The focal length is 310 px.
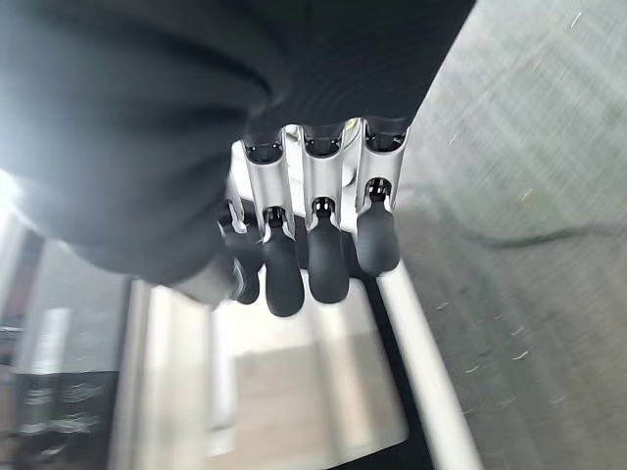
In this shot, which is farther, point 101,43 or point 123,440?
point 123,440

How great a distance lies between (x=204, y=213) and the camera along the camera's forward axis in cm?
6.9

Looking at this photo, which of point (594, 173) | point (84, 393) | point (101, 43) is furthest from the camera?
point (594, 173)

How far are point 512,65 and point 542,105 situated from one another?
12.9 centimetres

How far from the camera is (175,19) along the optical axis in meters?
0.04

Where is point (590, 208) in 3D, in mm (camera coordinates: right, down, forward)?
(496, -71, 522)

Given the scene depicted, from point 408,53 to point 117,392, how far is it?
331mm

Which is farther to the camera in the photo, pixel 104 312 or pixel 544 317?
pixel 544 317

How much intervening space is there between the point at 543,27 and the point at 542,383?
69.8 centimetres

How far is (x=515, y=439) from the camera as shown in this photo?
1.798 ft

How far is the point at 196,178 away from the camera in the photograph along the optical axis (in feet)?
0.20

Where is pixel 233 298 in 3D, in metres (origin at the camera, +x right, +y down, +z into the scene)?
(-0.022, 0.016, 0.104)

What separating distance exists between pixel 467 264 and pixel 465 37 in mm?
572

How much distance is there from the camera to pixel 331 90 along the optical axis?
0.07 meters

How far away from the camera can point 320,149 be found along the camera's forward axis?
0.12 meters

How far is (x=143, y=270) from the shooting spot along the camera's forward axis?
0.247ft

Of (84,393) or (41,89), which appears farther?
(84,393)

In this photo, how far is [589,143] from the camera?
537 millimetres

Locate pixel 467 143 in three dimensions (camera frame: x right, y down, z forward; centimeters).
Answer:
(39.2, -24.6, 71.7)

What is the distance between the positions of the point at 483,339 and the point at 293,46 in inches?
27.62

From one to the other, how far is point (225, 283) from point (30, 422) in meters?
0.26

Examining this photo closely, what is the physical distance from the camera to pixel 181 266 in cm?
7.8

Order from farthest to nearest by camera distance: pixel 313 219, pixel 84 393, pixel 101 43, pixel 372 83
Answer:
pixel 84 393 > pixel 313 219 > pixel 372 83 > pixel 101 43
